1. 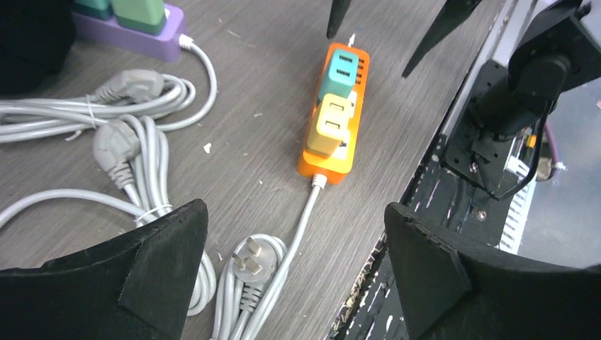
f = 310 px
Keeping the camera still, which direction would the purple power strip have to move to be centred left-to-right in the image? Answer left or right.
Right.

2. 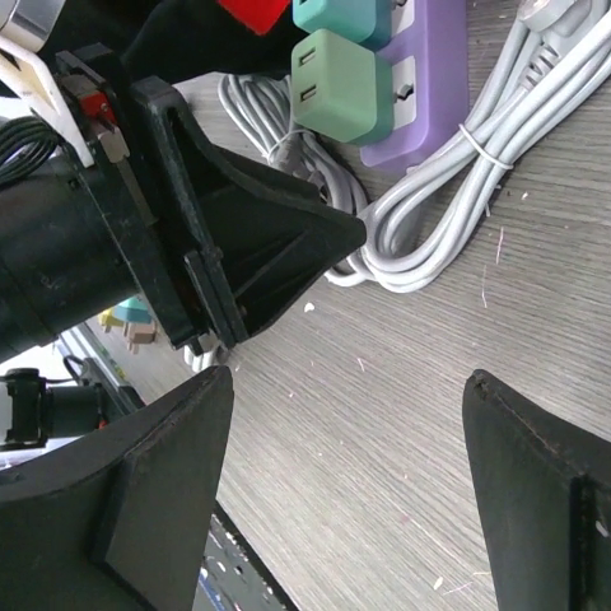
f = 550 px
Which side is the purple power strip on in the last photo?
Right.

